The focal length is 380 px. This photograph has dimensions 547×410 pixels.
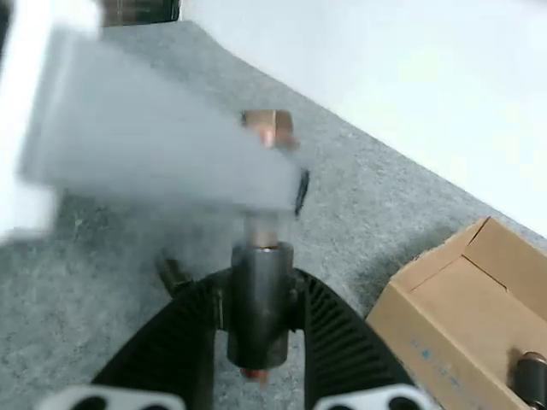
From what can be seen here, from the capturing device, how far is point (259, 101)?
55.1 cm

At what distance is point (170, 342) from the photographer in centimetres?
8.8

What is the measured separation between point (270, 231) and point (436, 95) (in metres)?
0.422

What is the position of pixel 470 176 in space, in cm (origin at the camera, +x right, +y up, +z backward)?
(22.7, 3.5, -46.8)

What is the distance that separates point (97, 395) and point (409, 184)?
43.9 centimetres

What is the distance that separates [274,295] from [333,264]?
229mm

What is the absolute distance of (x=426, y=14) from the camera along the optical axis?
43.7cm

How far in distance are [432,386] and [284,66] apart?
0.493 m

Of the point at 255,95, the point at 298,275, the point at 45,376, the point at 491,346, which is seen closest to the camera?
the point at 298,275

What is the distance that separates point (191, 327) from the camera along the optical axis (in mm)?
94

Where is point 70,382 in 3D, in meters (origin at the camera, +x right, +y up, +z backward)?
(-0.120, -0.100, -0.219)

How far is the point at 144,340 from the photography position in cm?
8.7

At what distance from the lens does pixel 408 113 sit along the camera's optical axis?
493 mm

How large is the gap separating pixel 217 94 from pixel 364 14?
21.8 centimetres

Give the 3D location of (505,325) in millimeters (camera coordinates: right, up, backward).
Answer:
(185, -99, -320)

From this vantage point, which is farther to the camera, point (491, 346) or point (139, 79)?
point (491, 346)

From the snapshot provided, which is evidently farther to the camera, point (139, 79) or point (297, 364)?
point (297, 364)

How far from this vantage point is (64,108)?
6.6 cm

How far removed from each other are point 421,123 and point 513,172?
11.8cm

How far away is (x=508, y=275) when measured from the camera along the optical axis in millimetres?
348

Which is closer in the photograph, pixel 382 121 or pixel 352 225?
pixel 352 225

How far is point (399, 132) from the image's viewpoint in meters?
0.511

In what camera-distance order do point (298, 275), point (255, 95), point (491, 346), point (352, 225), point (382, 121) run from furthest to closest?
point (255, 95) > point (382, 121) > point (352, 225) > point (491, 346) > point (298, 275)
